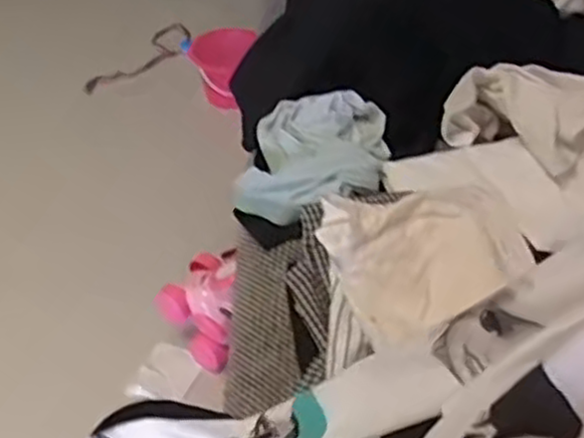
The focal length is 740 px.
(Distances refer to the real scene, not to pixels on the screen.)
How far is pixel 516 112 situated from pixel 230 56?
902mm

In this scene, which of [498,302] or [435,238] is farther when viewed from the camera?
[435,238]

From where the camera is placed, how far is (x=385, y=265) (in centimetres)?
57.9

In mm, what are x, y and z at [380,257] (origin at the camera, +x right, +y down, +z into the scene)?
(69, 30, 583)

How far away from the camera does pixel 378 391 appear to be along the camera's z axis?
40.0cm

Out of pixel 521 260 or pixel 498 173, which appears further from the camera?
pixel 498 173

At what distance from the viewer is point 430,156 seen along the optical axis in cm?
84.6

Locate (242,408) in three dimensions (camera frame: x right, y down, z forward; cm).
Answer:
(-4.7, 17.8, 69.6)

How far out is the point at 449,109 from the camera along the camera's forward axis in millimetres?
855

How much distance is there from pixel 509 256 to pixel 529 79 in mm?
343

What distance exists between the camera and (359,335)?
0.557 meters

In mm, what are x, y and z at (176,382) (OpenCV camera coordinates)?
(-180, 256, 1154)

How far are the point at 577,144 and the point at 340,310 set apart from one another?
0.391 m

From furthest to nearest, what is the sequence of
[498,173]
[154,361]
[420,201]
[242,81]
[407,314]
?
1. [154,361]
2. [242,81]
3. [498,173]
4. [420,201]
5. [407,314]

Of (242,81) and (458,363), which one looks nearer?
(458,363)

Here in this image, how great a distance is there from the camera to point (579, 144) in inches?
31.99

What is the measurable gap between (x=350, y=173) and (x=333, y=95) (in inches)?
4.69

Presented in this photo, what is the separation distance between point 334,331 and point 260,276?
0.232 metres

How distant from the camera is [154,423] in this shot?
1.672 feet

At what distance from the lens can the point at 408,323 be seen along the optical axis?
548 mm

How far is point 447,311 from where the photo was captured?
1.801 feet

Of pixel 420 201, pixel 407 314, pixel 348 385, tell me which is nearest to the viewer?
pixel 348 385

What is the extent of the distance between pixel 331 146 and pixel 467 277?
1.002ft
